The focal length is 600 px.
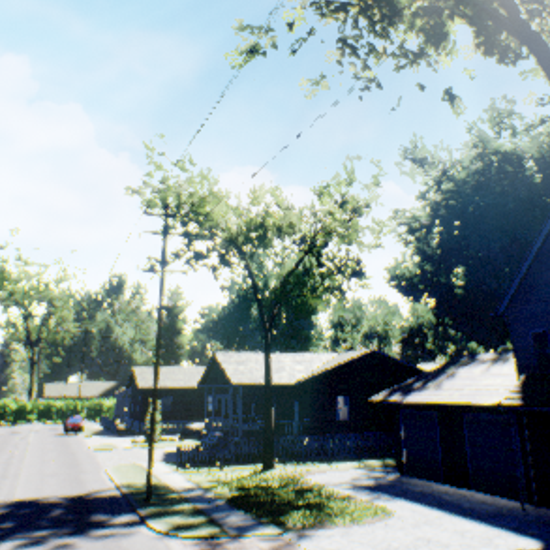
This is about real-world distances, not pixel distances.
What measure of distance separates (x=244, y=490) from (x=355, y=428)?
18.0 meters

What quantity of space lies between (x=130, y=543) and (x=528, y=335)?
51.2 feet

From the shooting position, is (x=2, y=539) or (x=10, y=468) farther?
(x=10, y=468)

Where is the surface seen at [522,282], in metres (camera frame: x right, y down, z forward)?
(9.95, 0.16, 24.23)

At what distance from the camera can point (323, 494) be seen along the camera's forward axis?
27657 millimetres

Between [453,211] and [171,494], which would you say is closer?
[171,494]

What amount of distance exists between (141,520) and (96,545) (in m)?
3.64

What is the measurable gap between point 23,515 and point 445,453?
17540mm

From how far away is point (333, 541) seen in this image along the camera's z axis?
770 inches

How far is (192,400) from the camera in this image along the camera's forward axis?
7085cm

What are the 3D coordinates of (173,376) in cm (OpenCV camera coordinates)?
(-1121, 1054, 7223)

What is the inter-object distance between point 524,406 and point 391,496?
7.13m

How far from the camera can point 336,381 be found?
4575 centimetres

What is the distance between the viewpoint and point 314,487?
29.6 m

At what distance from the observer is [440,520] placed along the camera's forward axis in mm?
21892

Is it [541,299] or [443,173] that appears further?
[443,173]

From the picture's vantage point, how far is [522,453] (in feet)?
80.6

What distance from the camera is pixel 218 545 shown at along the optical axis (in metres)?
19.3

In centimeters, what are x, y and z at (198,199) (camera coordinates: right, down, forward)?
(-477, -490, 3770)

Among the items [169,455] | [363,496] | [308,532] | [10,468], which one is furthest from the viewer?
[169,455]

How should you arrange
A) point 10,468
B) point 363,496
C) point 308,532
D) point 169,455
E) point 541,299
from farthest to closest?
point 169,455 > point 10,468 > point 363,496 > point 541,299 > point 308,532

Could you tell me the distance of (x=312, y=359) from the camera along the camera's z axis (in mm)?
49227

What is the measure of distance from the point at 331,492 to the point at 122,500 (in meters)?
8.64
